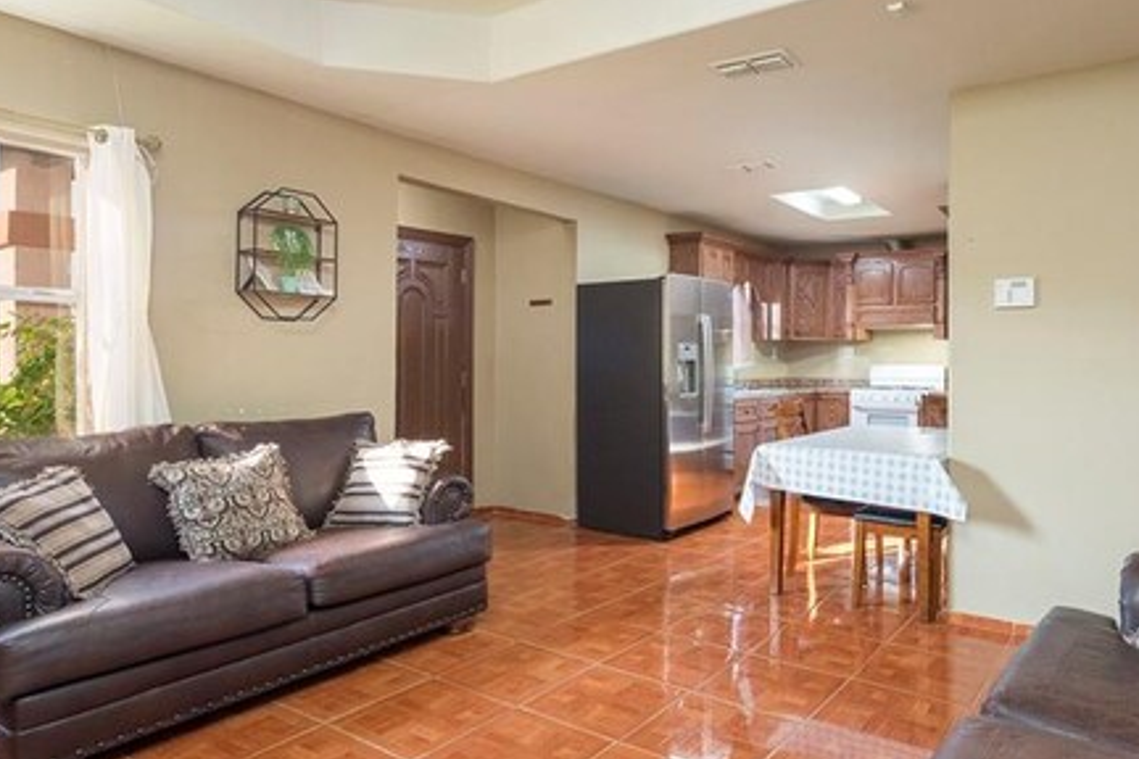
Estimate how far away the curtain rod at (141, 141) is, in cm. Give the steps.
Opposite edges: (88, 130), (162, 149)
True size ≈ 31.4 cm
Apparent size = √((162 − 88)² + (149 − 130)²) = 76 px
Focal length ≈ 760 px
Depth = focal length × true size ÷ apparent size = 760 × 31.4 ÷ 76 = 314.0 cm
